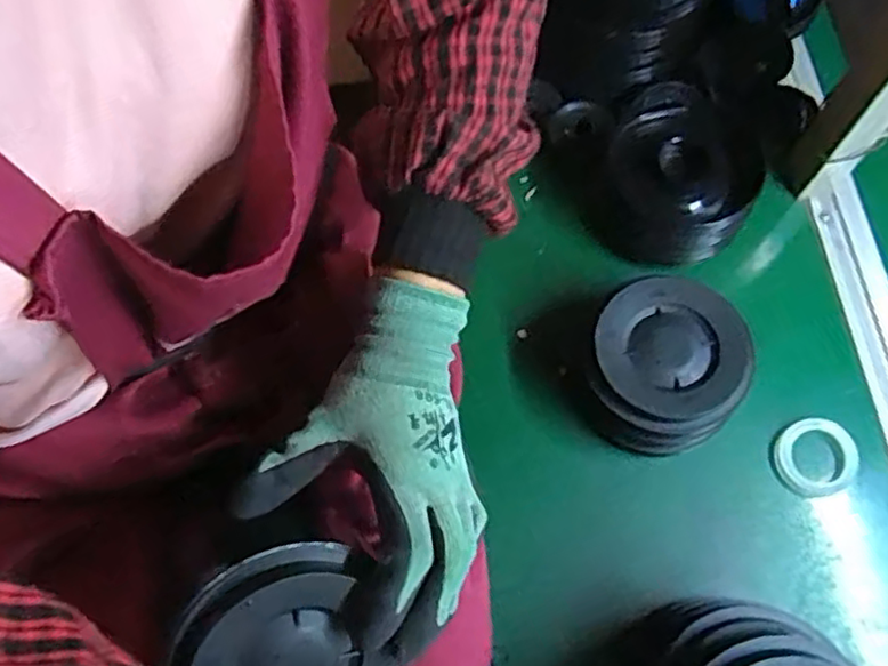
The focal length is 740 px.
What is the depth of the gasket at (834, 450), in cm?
55.8
